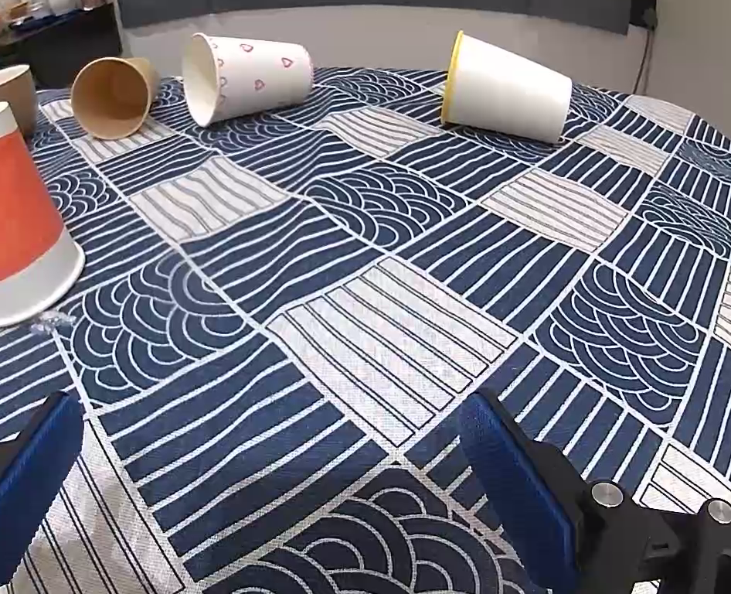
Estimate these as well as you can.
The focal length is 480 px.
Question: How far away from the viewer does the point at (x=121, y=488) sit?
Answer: Roughly 129 millimetres

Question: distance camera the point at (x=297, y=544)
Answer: Roughly 122 millimetres

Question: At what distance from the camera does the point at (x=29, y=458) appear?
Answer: Roughly 72 millimetres

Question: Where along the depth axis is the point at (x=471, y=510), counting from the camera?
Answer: Roughly 133 millimetres

